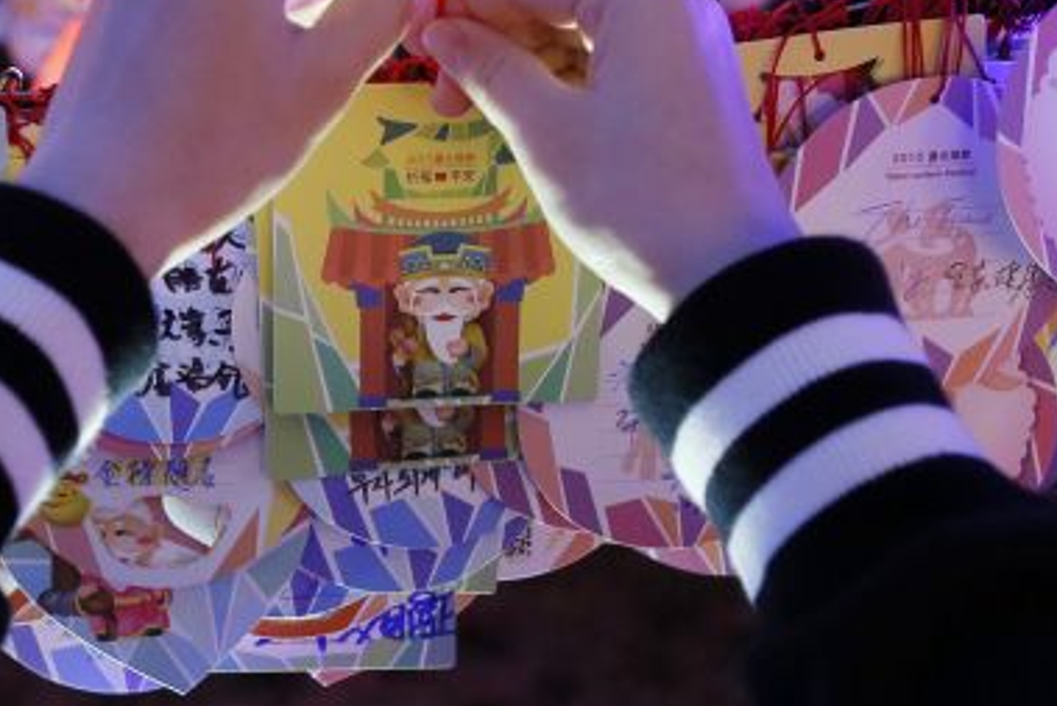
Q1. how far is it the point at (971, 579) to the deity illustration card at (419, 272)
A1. Around 0.313 m.

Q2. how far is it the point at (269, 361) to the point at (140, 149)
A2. Around 0.233 m.

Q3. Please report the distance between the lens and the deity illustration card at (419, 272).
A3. Around 0.844 m.

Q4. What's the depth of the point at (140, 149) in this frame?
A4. Around 0.636 m.

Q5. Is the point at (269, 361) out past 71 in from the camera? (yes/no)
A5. No.

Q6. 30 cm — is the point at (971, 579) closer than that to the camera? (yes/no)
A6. No.

